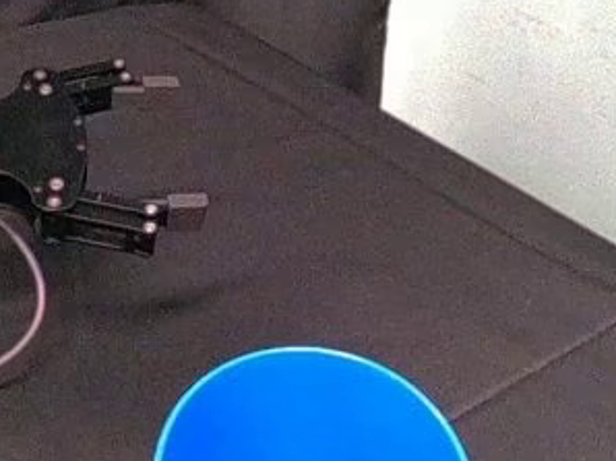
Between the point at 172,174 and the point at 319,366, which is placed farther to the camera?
the point at 172,174

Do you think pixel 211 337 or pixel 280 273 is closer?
pixel 211 337

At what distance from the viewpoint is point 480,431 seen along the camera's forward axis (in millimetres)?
382

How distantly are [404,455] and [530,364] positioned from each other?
267mm

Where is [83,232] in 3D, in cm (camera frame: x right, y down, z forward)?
(-10.0, 0.1, 35.6)

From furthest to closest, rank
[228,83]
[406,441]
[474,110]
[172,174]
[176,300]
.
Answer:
[474,110], [228,83], [172,174], [176,300], [406,441]

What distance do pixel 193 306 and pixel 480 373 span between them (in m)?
0.15

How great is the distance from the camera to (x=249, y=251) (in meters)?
0.49

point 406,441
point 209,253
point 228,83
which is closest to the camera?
point 406,441

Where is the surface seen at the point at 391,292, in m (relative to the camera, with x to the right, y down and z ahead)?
(0.046, 0.036, 0.465)

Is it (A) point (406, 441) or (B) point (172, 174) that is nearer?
(A) point (406, 441)

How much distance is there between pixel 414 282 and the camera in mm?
475

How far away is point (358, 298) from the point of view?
459 millimetres

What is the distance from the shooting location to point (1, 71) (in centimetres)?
68.7

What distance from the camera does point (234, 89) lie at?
2.223ft

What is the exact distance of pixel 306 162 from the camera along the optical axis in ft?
1.91

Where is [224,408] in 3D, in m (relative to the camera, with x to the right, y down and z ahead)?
(-0.018, 0.038, 0.172)

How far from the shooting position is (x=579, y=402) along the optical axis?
1.321 ft

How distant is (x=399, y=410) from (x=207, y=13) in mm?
717

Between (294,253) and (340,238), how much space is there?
33mm

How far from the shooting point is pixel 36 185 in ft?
1.13

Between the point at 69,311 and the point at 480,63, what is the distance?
0.63 meters

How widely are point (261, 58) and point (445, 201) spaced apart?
0.27 m
